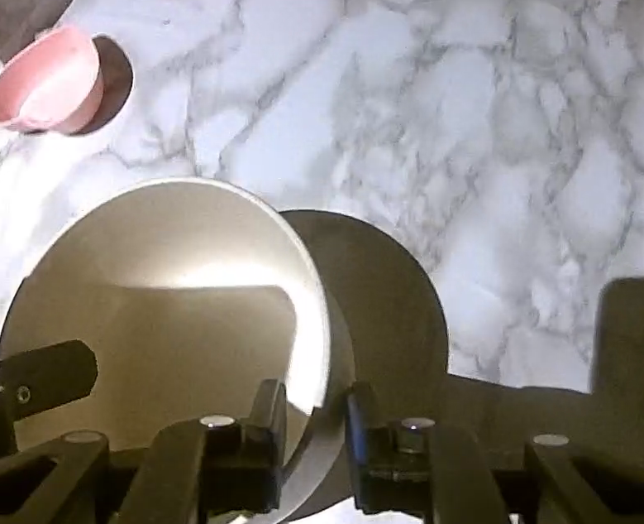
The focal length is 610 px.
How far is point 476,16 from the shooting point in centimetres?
26.8

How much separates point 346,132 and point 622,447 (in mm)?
167

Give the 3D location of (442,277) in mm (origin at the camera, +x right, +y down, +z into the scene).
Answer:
(45, 6, 226)

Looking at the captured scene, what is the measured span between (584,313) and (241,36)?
207mm

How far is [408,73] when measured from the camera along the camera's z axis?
264 millimetres

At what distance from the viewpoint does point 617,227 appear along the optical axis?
0.711 ft

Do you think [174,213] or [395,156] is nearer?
[174,213]

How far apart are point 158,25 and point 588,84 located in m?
0.224

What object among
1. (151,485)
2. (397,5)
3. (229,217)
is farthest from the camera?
(397,5)

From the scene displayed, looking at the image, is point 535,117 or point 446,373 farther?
point 535,117

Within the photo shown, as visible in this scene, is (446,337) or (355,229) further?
(355,229)

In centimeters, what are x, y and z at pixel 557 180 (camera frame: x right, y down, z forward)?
(9.3, -3.2, 23.0)

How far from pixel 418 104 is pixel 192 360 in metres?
0.144

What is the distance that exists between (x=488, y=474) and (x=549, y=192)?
0.561ft

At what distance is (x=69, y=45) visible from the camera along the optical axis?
307 millimetres

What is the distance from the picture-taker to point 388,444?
0.105 metres

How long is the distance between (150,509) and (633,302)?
0.191m

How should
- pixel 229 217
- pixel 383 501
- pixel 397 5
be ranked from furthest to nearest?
pixel 397 5 > pixel 229 217 > pixel 383 501

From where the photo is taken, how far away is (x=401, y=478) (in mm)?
97

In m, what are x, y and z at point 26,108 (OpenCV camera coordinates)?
(-0.167, -0.086, 0.314)

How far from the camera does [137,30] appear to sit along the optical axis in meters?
0.317

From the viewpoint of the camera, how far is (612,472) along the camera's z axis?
0.255 ft

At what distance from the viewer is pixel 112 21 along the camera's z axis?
0.326 metres
